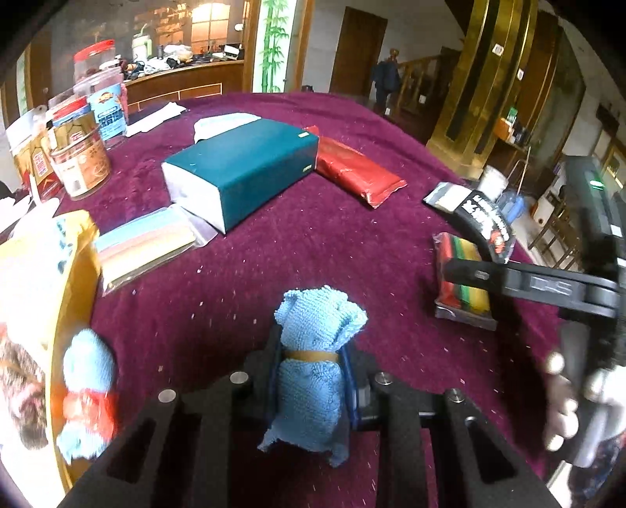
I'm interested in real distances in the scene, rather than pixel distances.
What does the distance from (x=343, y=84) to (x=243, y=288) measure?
4.918 m

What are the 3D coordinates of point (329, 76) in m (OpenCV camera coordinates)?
(0.376, -3.561, 3.350)

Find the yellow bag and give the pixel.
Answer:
[47,297]

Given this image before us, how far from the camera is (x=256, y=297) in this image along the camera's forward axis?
6.34 inches

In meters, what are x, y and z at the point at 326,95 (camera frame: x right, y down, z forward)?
(0.049, -0.499, 0.553)

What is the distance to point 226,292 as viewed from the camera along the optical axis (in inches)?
6.28

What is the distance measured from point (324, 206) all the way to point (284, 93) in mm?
497

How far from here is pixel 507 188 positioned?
167.2cm

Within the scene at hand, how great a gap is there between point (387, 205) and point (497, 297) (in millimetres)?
158

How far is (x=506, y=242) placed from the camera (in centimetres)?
21.4

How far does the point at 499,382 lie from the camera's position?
134 mm

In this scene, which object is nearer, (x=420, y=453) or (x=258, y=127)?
(x=420, y=453)

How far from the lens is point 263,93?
500mm

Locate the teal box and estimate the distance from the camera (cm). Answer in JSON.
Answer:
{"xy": [242, 172], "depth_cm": 16.8}

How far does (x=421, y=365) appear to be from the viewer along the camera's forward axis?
143mm

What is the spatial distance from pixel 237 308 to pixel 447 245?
0.612 feet

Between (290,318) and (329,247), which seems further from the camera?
(329,247)

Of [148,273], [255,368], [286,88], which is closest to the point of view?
[255,368]

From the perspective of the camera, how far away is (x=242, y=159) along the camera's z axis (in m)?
0.177

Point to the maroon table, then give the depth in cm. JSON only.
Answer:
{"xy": [274, 273], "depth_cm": 17.5}
